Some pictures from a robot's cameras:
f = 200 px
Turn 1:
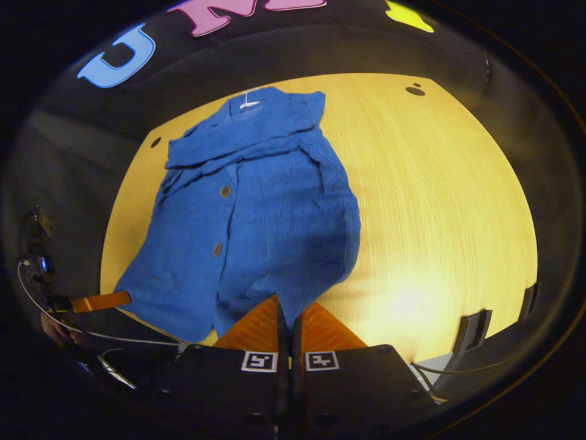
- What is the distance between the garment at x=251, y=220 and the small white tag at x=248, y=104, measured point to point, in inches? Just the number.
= 15.4
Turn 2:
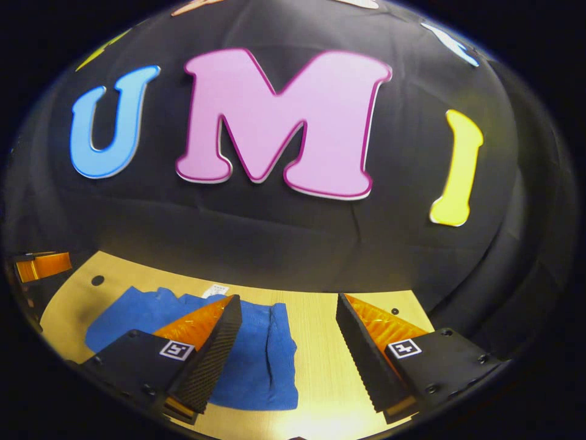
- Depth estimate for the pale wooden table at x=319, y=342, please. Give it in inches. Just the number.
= 14.0
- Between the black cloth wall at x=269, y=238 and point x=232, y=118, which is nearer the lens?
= point x=232, y=118
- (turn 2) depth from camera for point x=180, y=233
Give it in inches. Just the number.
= 16.2
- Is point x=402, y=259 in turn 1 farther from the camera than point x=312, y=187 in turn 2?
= Nope
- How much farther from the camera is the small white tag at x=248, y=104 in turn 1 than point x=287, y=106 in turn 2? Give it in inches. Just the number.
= 6.4
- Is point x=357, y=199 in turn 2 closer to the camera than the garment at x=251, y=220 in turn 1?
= Nope
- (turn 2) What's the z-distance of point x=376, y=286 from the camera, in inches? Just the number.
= 20.3
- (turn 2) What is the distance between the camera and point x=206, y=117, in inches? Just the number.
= 10.9
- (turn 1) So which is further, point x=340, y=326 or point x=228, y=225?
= point x=228, y=225
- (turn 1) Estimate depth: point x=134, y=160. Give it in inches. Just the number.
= 22.3
